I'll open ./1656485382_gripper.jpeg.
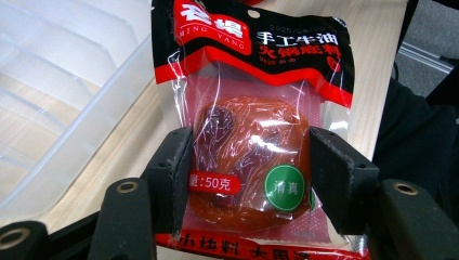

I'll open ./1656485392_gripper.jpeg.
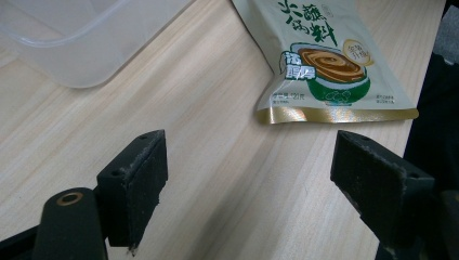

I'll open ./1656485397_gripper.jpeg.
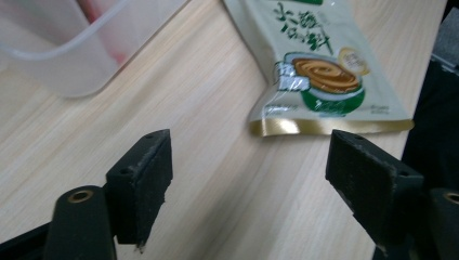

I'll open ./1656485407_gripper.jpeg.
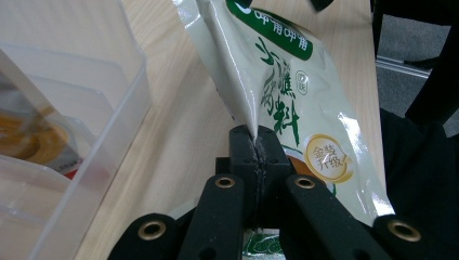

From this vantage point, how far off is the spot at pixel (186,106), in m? 0.224
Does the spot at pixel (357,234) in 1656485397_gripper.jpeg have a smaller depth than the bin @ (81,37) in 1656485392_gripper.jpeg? No
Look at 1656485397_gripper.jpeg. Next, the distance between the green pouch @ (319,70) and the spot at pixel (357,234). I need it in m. 0.110
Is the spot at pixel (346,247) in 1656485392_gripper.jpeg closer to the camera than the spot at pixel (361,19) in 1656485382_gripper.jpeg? Yes
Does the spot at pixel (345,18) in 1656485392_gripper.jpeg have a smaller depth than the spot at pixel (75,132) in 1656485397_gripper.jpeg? No
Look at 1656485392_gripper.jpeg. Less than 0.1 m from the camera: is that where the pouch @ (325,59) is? No
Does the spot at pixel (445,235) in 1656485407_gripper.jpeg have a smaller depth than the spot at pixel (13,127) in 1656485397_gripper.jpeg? No
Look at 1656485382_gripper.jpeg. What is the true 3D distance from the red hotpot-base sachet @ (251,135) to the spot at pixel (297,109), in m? 0.023
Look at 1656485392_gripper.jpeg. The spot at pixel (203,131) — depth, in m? 0.156
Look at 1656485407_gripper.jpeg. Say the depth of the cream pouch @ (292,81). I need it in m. 0.156
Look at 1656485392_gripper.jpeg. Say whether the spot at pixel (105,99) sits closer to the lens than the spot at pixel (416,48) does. Yes
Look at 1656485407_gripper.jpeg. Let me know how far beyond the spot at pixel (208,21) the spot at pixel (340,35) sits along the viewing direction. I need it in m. 0.189
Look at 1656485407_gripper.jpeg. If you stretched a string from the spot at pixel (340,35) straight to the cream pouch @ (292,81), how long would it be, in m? 0.184
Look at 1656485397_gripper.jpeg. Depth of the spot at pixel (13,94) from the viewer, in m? 0.151
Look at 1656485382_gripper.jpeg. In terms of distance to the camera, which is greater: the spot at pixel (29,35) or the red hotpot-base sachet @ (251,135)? spot at pixel (29,35)
